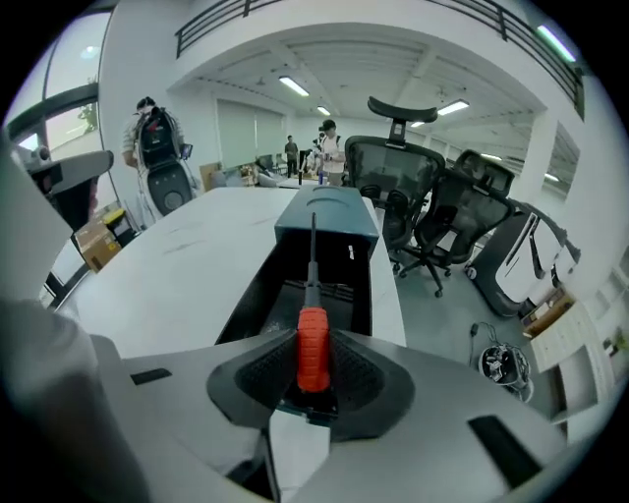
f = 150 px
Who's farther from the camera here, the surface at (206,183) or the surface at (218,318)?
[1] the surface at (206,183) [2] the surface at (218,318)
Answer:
1
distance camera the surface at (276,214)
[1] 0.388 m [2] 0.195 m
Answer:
1
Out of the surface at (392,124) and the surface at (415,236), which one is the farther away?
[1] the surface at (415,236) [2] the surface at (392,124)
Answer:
1
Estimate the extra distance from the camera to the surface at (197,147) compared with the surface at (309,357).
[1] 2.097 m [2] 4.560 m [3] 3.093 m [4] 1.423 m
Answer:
1
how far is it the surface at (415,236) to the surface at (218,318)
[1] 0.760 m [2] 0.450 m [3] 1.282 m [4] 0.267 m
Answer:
3
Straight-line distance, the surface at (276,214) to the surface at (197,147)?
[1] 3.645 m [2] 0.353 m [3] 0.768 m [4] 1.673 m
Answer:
1
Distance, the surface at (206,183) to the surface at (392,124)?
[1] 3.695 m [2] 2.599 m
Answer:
1
